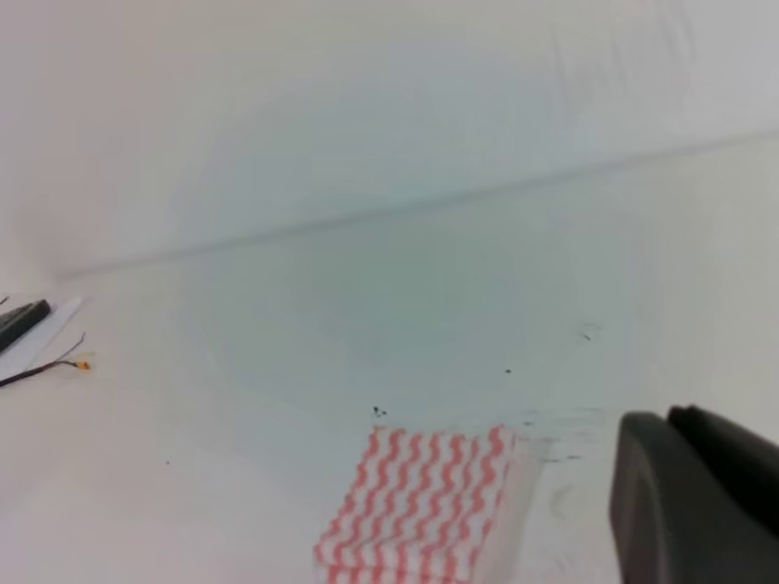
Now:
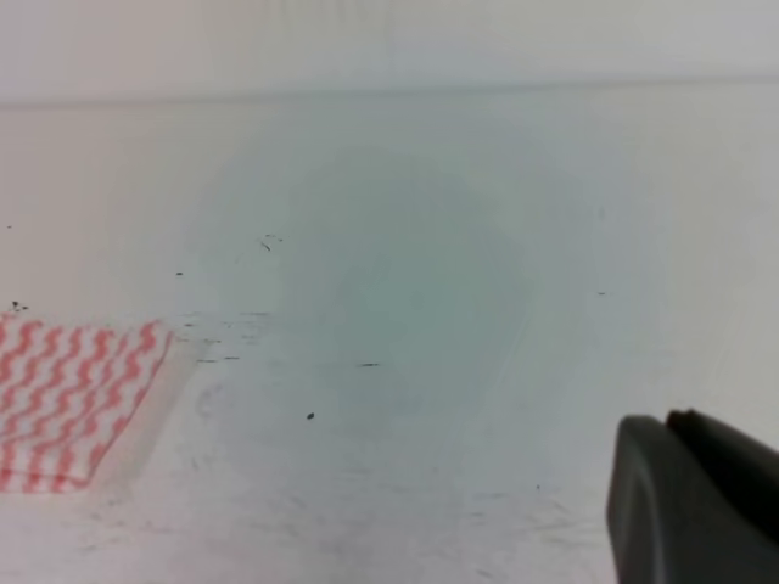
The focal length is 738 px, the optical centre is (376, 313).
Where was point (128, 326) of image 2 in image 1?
[476, 429]
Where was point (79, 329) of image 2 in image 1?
[436, 435]
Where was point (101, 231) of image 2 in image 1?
[434, 336]
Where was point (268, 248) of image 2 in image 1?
[587, 338]
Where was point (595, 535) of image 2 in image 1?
out of view
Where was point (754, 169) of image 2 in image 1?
out of view
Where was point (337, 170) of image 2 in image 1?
[643, 244]
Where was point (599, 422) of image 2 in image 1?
out of view
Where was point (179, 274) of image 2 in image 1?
[509, 373]
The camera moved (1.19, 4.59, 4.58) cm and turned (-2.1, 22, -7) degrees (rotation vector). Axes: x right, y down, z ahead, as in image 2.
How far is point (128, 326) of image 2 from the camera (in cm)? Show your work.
Match in image 1: (476, 429)
Lens distortion: small
Without the rotation = (476, 429) rotated by (2.1, -22, 7) degrees = (175, 398)
Disparity in y = 398 - 326 = 72 px
Pixels from centre = 398 - 313 = 85 px
Depth = (focal length · move down - pixels from centre · move ahead) / disparity = (738 · 4.59 - 85 · 4.58) / 72 = (3387.42 - 389.3) / 72 = 2998.12 / 72 = 41.6 cm
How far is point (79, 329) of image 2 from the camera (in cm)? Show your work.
Match in image 1: (436, 435)
Lens distortion: small
Without the rotation = (436, 435) rotated by (2.1, -22, 7) degrees = (132, 401)
Disparity in y = 401 - 329 = 72 px
Pixels from centre = 401 - 313 = 88 px
Depth = (focal length · move down - pixels from centre · move ahead) / disparity = (738 · 4.59 - 88 · 4.58) / 72 = (3387.42 - 403.04) / 72 = 2984.38 / 72 = 41.4 cm
